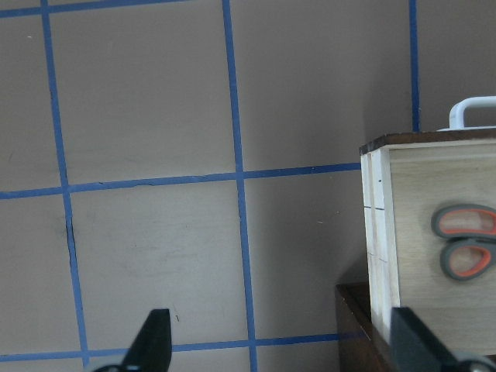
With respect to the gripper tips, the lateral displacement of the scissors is 21 centimetres right.
